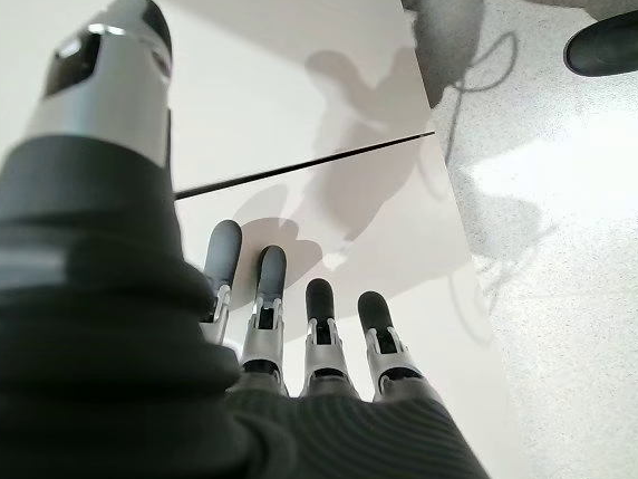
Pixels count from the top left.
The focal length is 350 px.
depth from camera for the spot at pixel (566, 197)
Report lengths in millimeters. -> approx. 560 mm
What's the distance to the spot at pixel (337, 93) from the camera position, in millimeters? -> approx. 252 mm
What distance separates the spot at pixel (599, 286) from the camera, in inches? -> approx. 22.7 in
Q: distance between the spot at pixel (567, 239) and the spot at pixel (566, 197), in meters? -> approx. 0.064 m
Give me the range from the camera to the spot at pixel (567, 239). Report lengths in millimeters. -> approx. 576 mm
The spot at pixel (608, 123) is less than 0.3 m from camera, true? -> no
